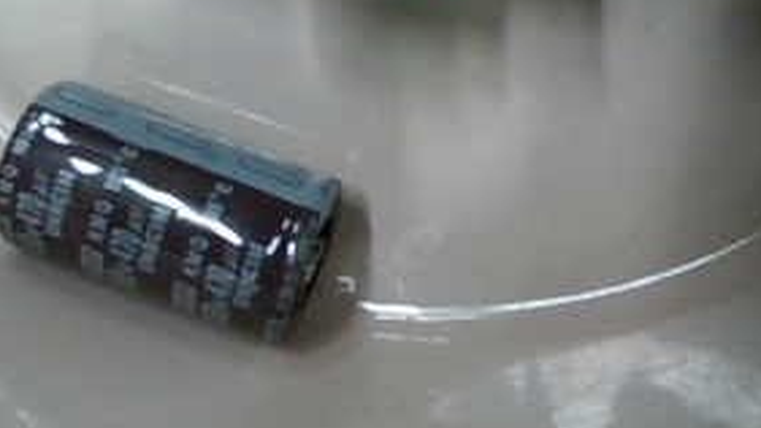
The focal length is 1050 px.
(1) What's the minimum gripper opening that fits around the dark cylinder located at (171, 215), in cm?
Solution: 3.1
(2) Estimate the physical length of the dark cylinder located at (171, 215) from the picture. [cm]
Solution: 5.8
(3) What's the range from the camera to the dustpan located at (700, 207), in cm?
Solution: 19.7
